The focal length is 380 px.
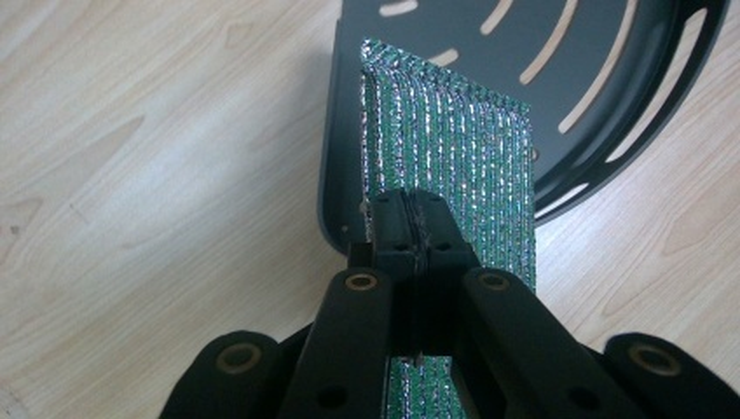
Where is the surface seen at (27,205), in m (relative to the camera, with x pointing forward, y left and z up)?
(0.212, 0.193, 0.003)

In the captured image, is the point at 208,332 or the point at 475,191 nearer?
the point at 475,191

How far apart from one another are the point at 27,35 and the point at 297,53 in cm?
15.1

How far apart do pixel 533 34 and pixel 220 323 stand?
0.867 feet

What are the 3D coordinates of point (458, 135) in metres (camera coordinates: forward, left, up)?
(0.158, -0.037, 0.031)

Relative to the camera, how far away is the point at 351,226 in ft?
0.746

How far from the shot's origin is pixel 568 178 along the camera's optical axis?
0.240 meters

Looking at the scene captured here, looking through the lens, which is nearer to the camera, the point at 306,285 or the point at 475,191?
the point at 475,191

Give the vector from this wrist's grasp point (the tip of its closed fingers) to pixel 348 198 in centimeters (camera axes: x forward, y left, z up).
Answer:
(11.4, 2.3, 1.4)

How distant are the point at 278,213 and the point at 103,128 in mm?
111

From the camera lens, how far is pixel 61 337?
0.212m

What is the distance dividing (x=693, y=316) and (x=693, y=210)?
0.232 ft

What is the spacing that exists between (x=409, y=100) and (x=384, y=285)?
3.49 inches

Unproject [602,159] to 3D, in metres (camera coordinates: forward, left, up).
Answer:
(0.235, -0.145, 0.031)

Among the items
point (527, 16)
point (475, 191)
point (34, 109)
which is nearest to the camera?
point (475, 191)

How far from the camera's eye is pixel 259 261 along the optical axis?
223 millimetres

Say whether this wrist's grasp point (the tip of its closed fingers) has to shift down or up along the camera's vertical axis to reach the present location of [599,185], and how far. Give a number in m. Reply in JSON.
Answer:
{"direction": "up", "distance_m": 0.020}

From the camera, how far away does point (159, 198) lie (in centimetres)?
21.8

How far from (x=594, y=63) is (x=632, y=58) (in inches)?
1.12

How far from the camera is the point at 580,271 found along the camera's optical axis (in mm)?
242

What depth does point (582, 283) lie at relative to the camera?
24.2cm

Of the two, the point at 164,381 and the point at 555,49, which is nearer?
the point at 164,381

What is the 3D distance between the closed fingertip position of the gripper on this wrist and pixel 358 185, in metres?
0.118

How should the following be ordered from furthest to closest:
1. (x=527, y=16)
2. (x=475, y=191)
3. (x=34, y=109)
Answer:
(x=527, y=16), (x=34, y=109), (x=475, y=191)

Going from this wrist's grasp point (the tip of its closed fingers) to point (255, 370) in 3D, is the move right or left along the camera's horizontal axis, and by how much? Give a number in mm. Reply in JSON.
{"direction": "left", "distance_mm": 26}

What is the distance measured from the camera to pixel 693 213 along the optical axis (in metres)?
0.251

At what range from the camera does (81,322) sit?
213mm
